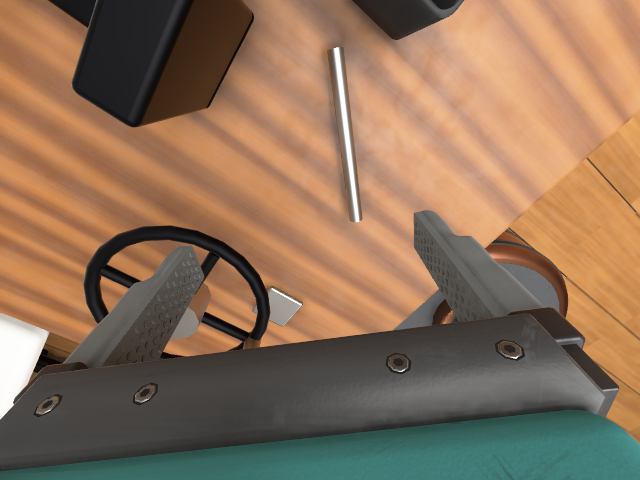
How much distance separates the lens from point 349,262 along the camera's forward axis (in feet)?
1.333

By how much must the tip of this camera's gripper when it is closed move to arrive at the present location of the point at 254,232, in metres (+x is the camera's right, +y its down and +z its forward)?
(-0.076, -0.013, 0.229)

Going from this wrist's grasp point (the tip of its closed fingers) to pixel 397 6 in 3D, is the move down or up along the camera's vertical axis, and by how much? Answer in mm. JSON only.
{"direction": "up", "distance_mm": 167}

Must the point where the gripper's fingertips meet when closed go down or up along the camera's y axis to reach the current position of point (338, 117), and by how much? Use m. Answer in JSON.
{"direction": "up", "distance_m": 0.129}

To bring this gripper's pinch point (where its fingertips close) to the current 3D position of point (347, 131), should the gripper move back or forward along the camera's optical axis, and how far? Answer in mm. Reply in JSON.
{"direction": "forward", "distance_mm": 158}

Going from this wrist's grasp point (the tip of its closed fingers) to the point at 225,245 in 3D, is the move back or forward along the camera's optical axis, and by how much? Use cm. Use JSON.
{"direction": "forward", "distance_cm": 8.8}

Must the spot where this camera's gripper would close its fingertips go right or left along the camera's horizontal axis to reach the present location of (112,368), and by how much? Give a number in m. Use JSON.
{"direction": "left", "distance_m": 0.038}

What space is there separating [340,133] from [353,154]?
0.086 ft

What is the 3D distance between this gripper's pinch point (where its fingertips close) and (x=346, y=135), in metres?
0.199

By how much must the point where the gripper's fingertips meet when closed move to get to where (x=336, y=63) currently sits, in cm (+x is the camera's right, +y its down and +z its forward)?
(2.4, -17.0, 12.9)

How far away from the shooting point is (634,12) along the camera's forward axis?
11.07 inches

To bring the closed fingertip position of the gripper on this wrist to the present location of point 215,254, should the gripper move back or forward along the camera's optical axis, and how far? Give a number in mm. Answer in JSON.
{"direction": "forward", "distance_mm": 90}

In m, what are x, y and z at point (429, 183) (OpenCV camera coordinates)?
(0.131, -0.067, 0.356)

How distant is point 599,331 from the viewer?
155.8cm

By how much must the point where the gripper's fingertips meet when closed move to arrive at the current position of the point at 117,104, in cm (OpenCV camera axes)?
(-10.9, -8.2, 2.1)

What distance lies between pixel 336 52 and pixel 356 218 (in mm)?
172

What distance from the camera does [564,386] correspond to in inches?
1.90

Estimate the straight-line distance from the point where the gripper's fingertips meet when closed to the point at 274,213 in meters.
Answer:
0.225

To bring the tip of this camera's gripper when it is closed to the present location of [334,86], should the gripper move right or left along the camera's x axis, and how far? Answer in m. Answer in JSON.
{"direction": "right", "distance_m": 0.022}
